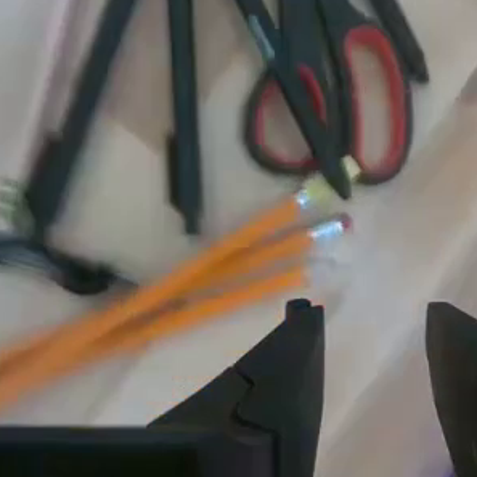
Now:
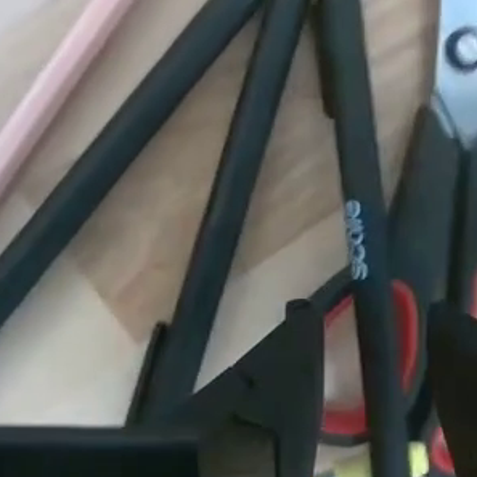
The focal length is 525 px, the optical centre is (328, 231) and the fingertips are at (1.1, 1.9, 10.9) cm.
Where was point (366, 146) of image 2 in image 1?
out of view
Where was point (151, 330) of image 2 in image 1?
[163, 141]
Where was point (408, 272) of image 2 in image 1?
[301, 55]
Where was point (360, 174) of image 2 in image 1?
[251, 4]
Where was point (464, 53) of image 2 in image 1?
out of view
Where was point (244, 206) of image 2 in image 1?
[191, 47]
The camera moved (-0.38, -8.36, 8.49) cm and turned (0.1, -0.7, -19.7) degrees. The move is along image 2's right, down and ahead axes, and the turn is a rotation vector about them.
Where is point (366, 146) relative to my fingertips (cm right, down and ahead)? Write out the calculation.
Match in image 1: out of view, so can't triangulate
Depth by eye: about 12.9 cm
Right of the camera = (x - centre x) * depth / focal length = (366 - 328) * 12.9 / 525 = 0.9 cm
Down from the camera = (y - centre y) * depth / focal length = (146 - 231) * 12.9 / 525 = -2.1 cm
Offset = (right, down, depth) - fingertips = (0.9, -2.1, 12.9) - (1.1, 1.9, 10.9) = (-0.2, -4.0, 2.0) cm
Is that point where the fingertips would close? no
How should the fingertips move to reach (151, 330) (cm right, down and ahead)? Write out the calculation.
Match in image 1: (163, 141)
Lens distortion: small
Without the rotation = (163, 141) rotated by (-0.1, 0.7, 19.7) degrees = (210, 93)
Parallax in y = 93 - 330 = -237 px
Pixels from centre = 93 - 231 = -138 px
Depth = (focal length * move down - pixels from centre * move ahead) / parallax = (525 * (-8.36) - (-138) * 8.49) / (-237) = (-4389 - (-1171.62)) / (-237) = -3217.38 / (-237) = 13.6 cm
Right of the camera = (x - centre x) * depth / focal length = (151 - 328) * 13.6 / 525 = -4.6 cm
Down from the camera = (y - centre y) * depth / focal length = (330 - 231) * 13.6 / 525 = 2.6 cm
Offset = (right, down, depth) - fingertips = (-4.6, 2.6, 13.6) - (1.1, 1.9, 10.9) = (-5.7, 0.7, 2.7) cm
Is that point where the fingertips would close? no
